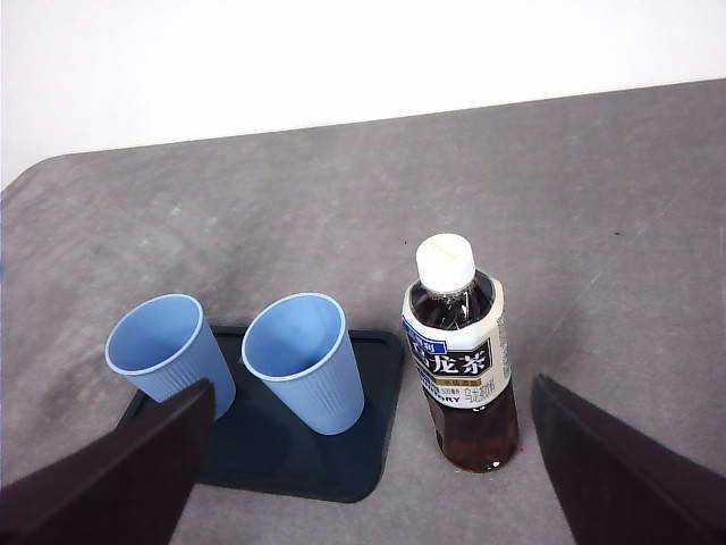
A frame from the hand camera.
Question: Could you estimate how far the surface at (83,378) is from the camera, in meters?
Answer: 0.557 meters

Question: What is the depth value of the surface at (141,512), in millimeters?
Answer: 91 millimeters

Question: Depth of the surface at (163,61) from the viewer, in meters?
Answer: 0.801 meters

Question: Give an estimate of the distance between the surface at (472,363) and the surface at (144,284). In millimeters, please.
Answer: 497 millimeters

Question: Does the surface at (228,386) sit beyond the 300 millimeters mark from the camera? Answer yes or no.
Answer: yes

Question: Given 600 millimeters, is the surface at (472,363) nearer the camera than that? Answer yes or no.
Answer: yes

